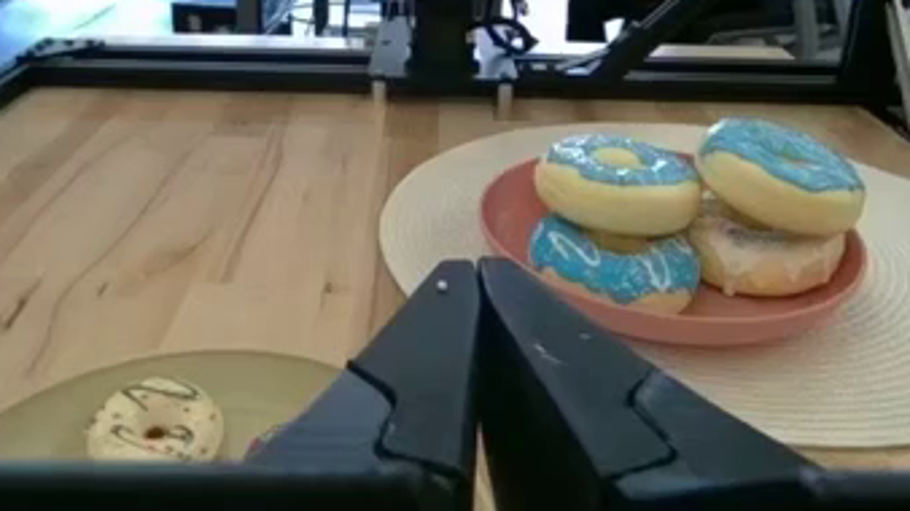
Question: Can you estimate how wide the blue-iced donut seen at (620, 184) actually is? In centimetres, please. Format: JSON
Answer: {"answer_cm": 7.9}

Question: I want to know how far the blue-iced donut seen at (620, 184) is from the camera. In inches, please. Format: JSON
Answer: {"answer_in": 16.5}

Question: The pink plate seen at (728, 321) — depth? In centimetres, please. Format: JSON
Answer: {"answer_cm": 38.4}

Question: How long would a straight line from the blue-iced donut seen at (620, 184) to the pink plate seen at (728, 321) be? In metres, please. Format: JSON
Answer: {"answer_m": 0.079}

